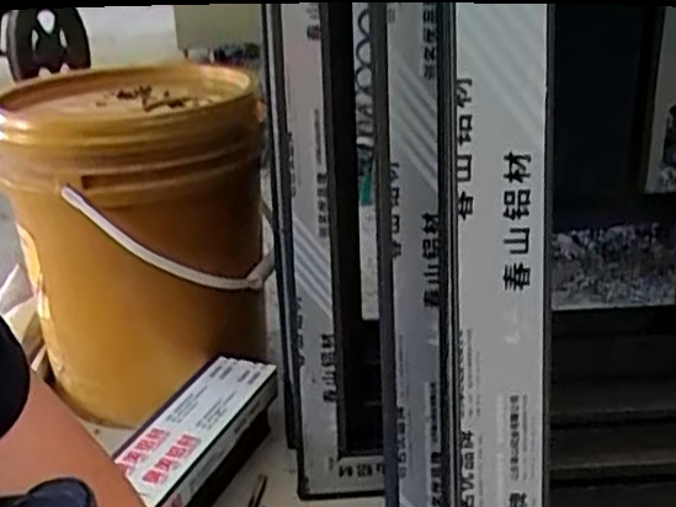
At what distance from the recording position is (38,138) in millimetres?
833

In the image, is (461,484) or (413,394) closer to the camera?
(461,484)

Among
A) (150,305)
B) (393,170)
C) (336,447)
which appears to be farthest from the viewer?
(150,305)

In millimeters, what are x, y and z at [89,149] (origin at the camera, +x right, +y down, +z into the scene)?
(-244, -102, 822)

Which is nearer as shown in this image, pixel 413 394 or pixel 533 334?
pixel 533 334

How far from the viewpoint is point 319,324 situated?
77.1cm

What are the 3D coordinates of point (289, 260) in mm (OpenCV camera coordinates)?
(-44, 6, 770)

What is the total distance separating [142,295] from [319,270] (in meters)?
0.223

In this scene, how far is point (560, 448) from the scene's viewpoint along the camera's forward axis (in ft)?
2.668

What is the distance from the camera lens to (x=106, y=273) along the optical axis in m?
0.836

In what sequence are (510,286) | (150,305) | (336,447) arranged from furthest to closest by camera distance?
(150,305) → (336,447) → (510,286)

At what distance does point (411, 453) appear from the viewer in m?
0.636

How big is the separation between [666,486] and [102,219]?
1.929 feet

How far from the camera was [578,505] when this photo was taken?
736 millimetres

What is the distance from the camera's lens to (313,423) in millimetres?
801

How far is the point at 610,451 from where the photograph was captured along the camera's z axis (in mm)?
819

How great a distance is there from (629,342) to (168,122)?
604 millimetres

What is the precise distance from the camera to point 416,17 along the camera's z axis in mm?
539

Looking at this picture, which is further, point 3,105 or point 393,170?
point 3,105

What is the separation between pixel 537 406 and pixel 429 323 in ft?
0.539

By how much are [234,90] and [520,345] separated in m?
0.563

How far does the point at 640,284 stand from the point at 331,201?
1.918 feet

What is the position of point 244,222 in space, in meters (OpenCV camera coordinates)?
(-0.100, -0.034, 0.898)
